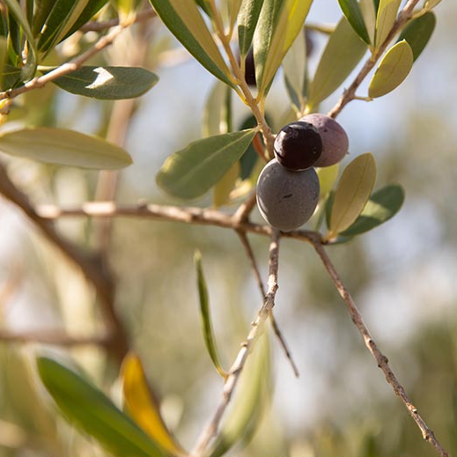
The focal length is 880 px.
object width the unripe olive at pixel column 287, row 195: 17 mm
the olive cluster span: 33 mm
